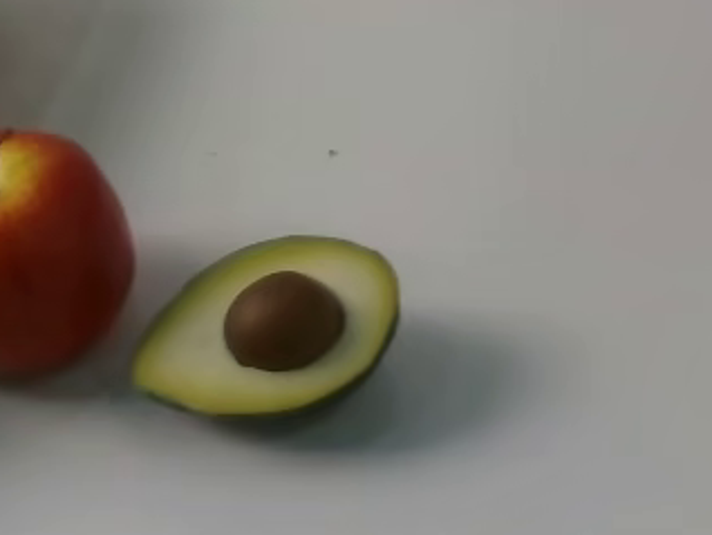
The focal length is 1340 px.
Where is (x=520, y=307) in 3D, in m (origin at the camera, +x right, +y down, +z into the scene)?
(0.059, 0.015, 0.483)

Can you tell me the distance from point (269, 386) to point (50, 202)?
94mm

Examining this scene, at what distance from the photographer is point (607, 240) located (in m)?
0.50

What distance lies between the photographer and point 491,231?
0.51 m

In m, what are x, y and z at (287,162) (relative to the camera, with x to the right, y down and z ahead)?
(-0.027, -0.043, 0.549)

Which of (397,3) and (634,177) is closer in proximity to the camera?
(634,177)

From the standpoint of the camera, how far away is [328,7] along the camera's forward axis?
0.62 metres

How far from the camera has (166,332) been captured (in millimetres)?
449

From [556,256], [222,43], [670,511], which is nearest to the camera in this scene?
[670,511]

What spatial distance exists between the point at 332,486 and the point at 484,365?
0.07 meters

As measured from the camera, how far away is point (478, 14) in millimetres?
606

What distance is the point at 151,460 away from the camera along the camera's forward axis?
45.4 cm

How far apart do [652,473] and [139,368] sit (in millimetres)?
169

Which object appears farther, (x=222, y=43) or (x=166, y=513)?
(x=222, y=43)

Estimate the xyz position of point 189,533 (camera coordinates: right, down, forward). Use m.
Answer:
(-0.052, 0.084, 0.432)

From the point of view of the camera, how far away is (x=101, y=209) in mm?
462

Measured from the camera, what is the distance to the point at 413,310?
48.8cm

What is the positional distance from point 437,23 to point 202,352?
23.1 centimetres

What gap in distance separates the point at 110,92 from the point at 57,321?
0.534 ft

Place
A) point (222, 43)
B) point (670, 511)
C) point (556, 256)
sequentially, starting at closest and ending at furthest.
point (670, 511)
point (556, 256)
point (222, 43)

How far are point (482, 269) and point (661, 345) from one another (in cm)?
7.3

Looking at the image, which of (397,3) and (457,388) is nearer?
(457,388)

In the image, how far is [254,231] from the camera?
523 millimetres
